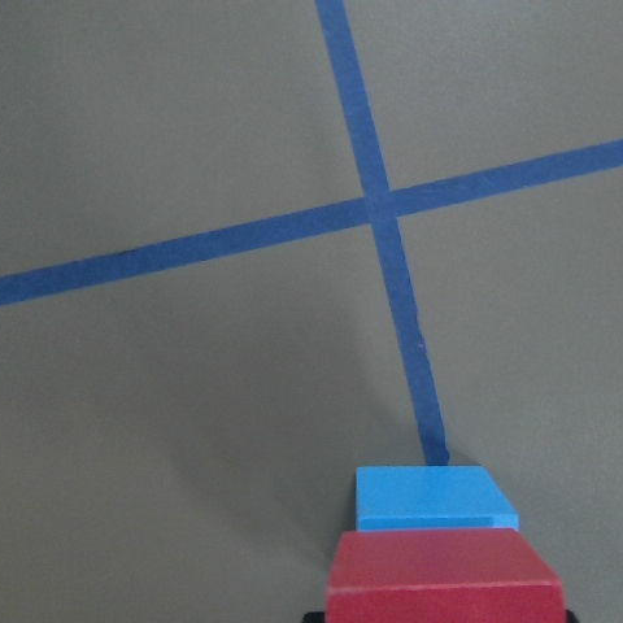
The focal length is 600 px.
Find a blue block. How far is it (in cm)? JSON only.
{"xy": [471, 487], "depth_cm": 20.7}
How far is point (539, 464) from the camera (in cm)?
23.4
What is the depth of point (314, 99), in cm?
21.9
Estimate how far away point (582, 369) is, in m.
0.233
